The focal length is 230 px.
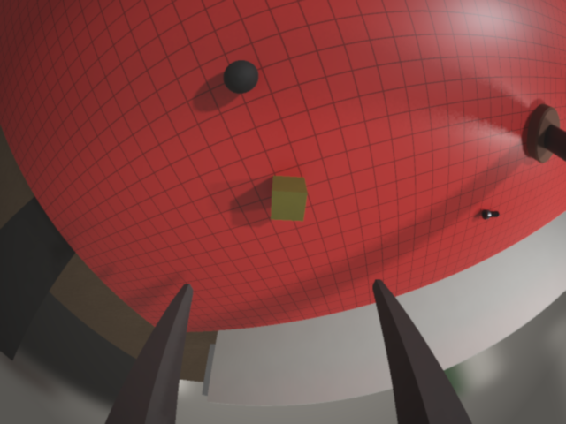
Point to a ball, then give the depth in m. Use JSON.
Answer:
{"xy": [240, 76], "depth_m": 0.142}

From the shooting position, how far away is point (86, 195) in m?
0.227

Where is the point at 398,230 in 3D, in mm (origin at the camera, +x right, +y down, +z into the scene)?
(146, 24, 260)

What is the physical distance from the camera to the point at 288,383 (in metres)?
0.480

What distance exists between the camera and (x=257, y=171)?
0.710ft

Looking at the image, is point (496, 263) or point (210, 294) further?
point (496, 263)

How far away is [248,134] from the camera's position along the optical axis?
7.69 inches

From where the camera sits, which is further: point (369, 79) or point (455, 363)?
point (455, 363)

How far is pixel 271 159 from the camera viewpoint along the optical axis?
209 millimetres

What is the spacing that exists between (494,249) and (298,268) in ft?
1.258

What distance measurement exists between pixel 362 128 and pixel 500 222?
314 millimetres

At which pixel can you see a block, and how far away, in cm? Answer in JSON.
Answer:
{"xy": [288, 198], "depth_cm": 19.8}

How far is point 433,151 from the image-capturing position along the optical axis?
0.654 ft

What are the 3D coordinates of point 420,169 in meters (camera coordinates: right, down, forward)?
(0.149, -0.047, 0.212)

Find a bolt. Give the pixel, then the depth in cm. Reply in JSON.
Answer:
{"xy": [488, 214], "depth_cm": 23.0}

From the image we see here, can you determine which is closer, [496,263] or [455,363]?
[455,363]

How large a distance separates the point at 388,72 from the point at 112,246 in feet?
1.363

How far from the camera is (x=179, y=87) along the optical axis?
16.7cm

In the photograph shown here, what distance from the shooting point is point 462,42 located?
0.128 metres

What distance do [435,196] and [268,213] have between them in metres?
0.202
